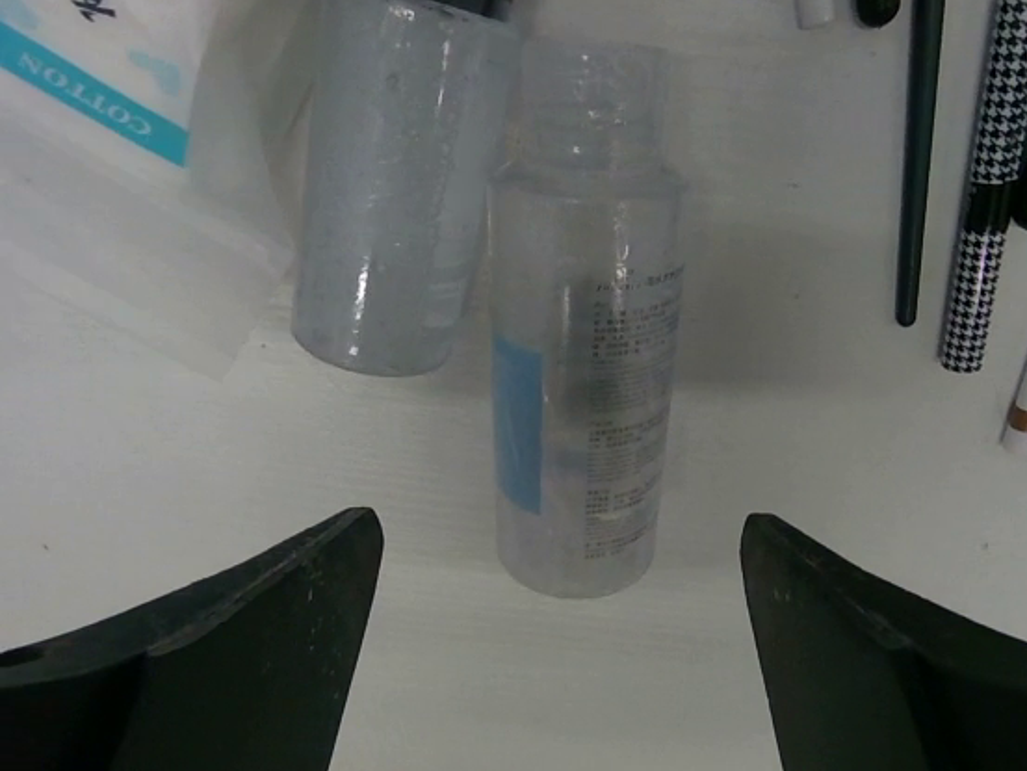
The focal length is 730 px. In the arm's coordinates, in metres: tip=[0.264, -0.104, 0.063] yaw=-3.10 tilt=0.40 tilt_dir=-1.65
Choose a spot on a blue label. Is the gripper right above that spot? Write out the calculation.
Blue label: pixel (517, 365)
Going straight down, the gripper lands at: (558, 495)
Gap right in the image ≈ -0.009 m
Gap up in the image ≈ 0.029 m
Image right, in the arm's axes = (cos(yaw), sin(yaw)) = (cos(-3.10), sin(-3.10)) = (-0.999, -0.042)
Image up, in the arm's axes = (-sin(yaw), cos(yaw)) = (0.042, -0.999)
Move = gap right × image right + gap up × image up = -0.009 × (-0.999, -0.042) + 0.029 × (0.042, -0.999) = (0.010, -0.029) m
Goal = tip + move = (0.264, -0.104) + (0.010, -0.029) = (0.274, -0.133) m
Distance to move = √(0.010² + (-0.029)²) = 0.031 m
Lined up (within 0.02 m)? 0.031 ≥ 0.02, so no
